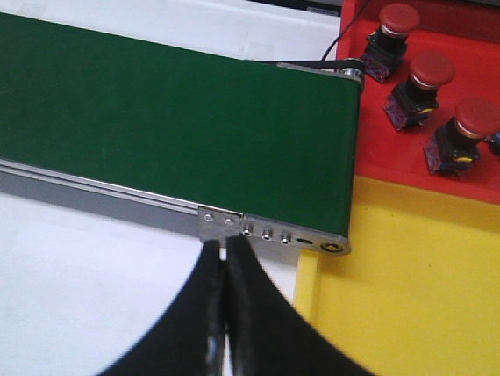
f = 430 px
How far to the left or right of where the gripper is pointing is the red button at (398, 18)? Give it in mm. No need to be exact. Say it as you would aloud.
Right by one hundred sixty-three millimetres.
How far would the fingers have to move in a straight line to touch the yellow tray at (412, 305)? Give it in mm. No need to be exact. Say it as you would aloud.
Two hundred ninety-one millimetres.
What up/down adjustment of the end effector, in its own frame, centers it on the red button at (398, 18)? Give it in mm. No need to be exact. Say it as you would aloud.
Up by forty-seven millimetres.
